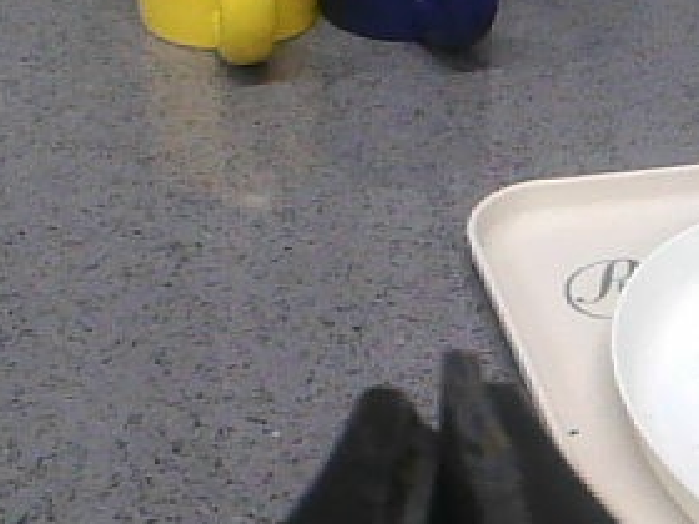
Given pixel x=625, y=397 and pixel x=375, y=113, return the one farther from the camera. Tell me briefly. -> Pixel x=375, y=113.
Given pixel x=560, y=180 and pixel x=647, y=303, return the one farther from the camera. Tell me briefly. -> Pixel x=560, y=180.
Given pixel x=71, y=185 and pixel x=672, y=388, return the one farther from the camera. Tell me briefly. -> Pixel x=71, y=185.
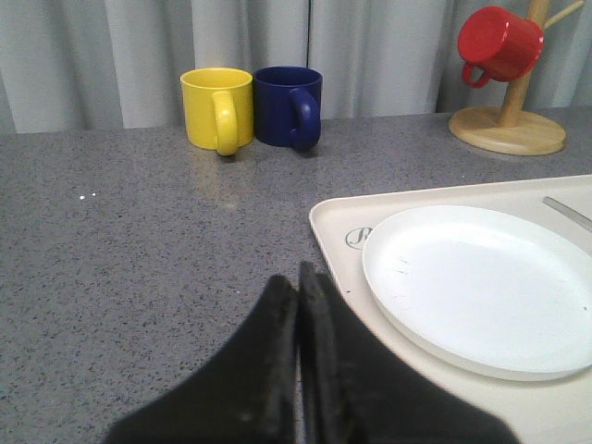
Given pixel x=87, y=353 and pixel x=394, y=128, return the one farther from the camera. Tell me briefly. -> Pixel x=394, y=128.
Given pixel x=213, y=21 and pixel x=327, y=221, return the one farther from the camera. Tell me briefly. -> Pixel x=213, y=21.
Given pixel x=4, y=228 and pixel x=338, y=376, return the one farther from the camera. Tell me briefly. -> Pixel x=4, y=228.
